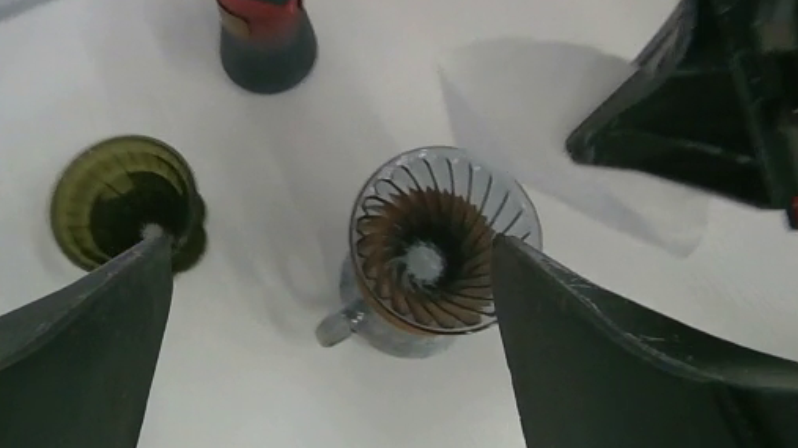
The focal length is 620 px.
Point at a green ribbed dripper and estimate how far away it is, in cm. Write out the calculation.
Location: (125, 200)
Edges: (51, 200), (203, 205)
Size in the image = √((203 - 51)² + (205 - 200)²) = 152 px
Physical size ≈ 10.8 cm
Depth = focal length × physical size / size in the image = 620 × 10.8 / 152 = 44.1 cm
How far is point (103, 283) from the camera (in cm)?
11.2
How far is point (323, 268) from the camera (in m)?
0.503
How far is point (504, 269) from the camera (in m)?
0.137
